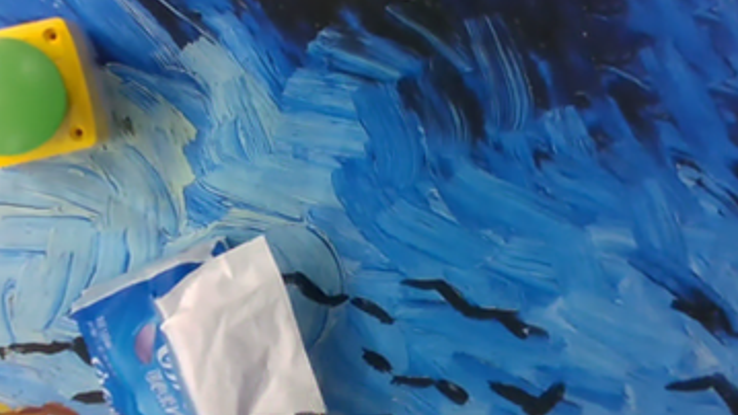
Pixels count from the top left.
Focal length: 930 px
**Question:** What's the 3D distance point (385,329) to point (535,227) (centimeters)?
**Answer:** ~11.1cm

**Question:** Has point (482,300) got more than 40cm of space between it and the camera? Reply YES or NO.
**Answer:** YES

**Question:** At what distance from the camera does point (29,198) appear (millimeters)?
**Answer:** About 538mm.

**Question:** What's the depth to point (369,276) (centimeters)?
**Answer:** It's about 56.3cm away.

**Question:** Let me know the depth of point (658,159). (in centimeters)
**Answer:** Roughly 57.6cm from the viewpoint.

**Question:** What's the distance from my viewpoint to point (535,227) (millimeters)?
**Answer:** Depth: 571mm.

